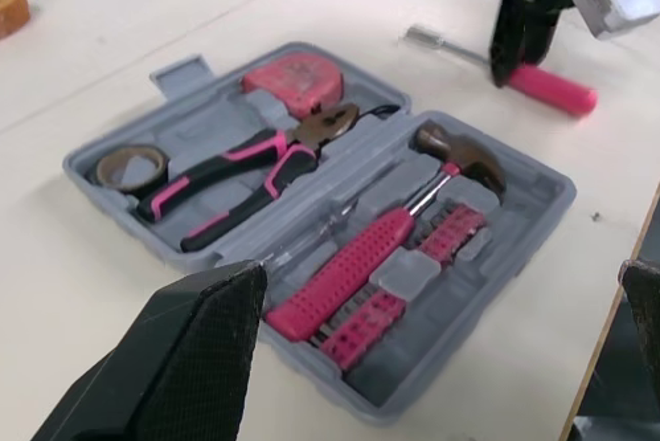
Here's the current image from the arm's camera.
<question>Suppose the image were accidentally flipped top-to-bottom. On which side of centre would the tape roll then be, left or right?</question>
<answer>left</answer>
<question>If this image were projected onto a see-through screen, is the tape roll on the right or left for viewers behind the screen?</question>
<answer>right</answer>
